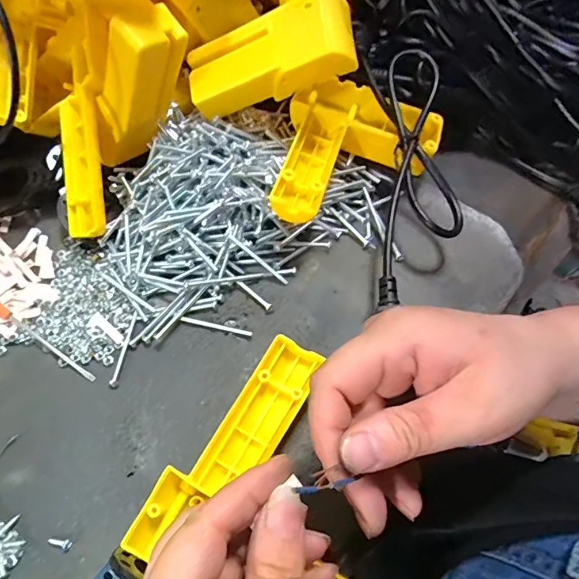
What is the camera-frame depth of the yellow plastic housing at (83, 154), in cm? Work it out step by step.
Opposite edges: (78, 86), (91, 239)
Physical span parallel to the image plane ≈ 10.9 cm
Span in pixels = √((91 - 78)² + (239 - 86)²) = 154 px
Focal length ≈ 440 px
Depth = focal length × physical span / span in pixels = 440 × 10.9 / 154 = 31.1 cm
